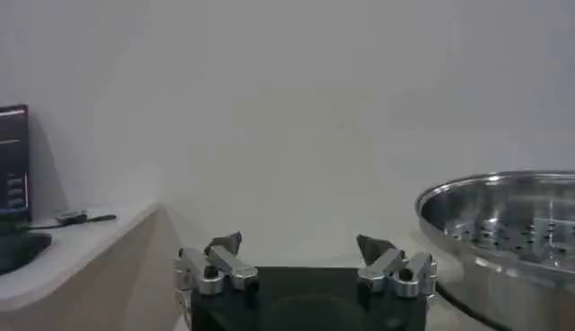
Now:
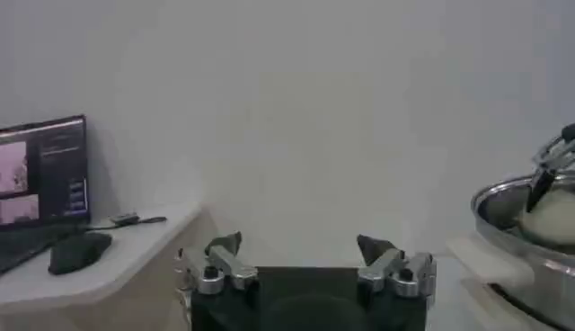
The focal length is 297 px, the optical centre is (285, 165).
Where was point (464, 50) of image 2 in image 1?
[419, 56]
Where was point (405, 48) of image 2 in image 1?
[364, 51]
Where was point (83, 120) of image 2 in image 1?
[24, 111]
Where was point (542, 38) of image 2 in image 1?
[487, 49]
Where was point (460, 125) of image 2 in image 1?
[414, 128]
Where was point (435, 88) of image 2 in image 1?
[392, 92]
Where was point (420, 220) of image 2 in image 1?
[376, 220]
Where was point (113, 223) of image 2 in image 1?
[57, 222]
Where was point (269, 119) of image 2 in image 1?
[229, 116]
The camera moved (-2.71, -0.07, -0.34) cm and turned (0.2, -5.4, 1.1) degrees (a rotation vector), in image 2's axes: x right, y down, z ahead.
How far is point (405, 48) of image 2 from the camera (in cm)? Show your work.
In image 1: (364, 51)
Lens distortion: small
With the camera's turn undone = (364, 51) rotated by (-0.2, 5.4, -1.1) degrees = (392, 47)
Parallax in x = 392 - 405 = -13 px
Pixels from centre = 392 - 285 = 107 px
Depth = (focal length · move right - pixels from centre · move ahead) / parallax = (297 · (-2.71) - 107 · (-0.34)) / (-13) = (-804.87 - (-36.38)) / (-13) = -768.49 / (-13) = 59.1 cm
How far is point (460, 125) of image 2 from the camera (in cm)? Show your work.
In image 1: (414, 128)
Lens distortion: small
With the camera's turn undone = (414, 128) rotated by (-0.2, 5.4, -1.1) degrees = (448, 124)
Parallax in x = 448 - 460 = -12 px
Pixels from centre = 448 - 285 = 163 px
Depth = (focal length · move right - pixels from centre · move ahead) / parallax = (297 · (-2.71) - 163 · (-0.34)) / (-12) = (-804.87 - (-55.42)) / (-12) = -749.45 / (-12) = 62.5 cm
